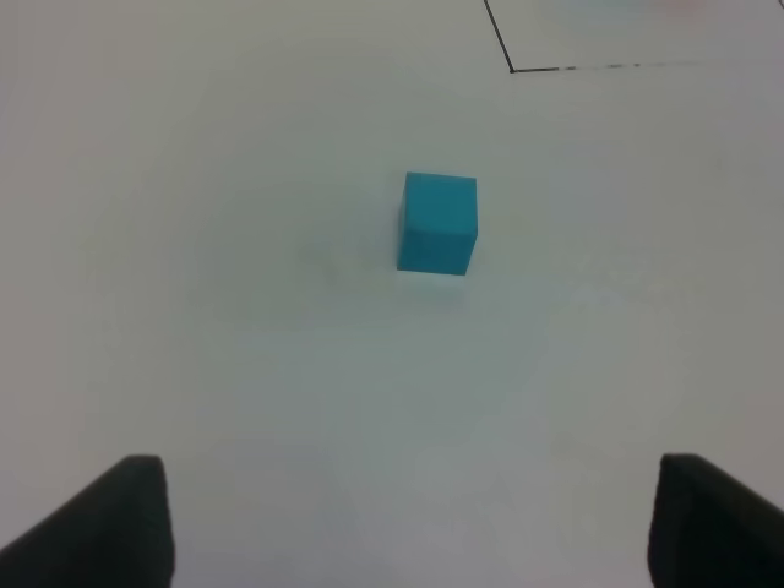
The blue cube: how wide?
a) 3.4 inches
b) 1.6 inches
b
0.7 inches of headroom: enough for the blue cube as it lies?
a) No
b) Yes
a
